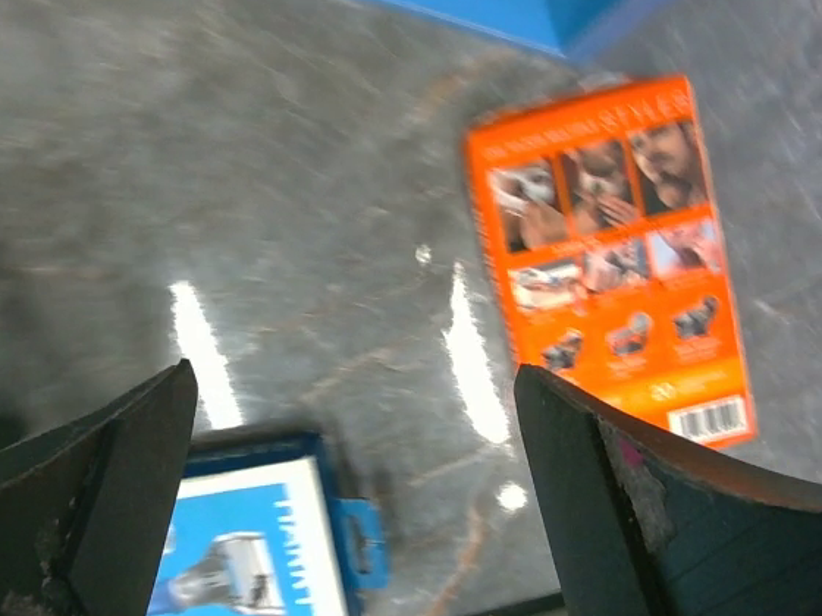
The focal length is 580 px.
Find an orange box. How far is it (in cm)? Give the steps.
Pixel: (596, 214)
Opposite edges: (498, 298), (725, 256)
Apparent size = sqrt((725 - 498)**2 + (298 - 256)**2) = 231 px
Actual size ~ 10.4 cm
Distance from the camera = focal length * actual size / apparent size = 580 * 10.4 / 231 = 26.1 cm
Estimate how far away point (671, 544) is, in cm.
7.5
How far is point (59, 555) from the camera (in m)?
0.08
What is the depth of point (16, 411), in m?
0.31
